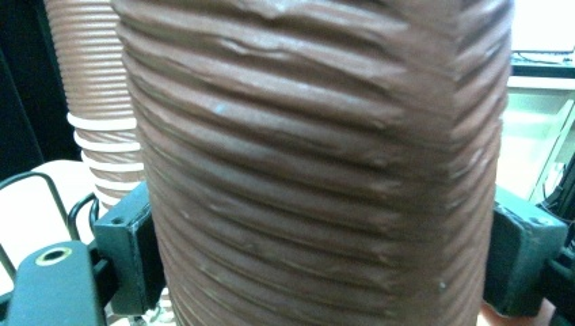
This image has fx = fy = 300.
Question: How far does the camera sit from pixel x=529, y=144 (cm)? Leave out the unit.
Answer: 142.9

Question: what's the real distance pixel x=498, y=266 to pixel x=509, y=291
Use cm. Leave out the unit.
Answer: 0.5

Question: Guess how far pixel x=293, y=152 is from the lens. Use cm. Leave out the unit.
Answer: 4.2

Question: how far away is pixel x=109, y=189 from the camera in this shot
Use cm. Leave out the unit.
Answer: 19.4

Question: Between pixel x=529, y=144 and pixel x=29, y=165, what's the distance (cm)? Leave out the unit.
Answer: 220.0

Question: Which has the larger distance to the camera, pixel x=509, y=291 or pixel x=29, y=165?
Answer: pixel x=29, y=165

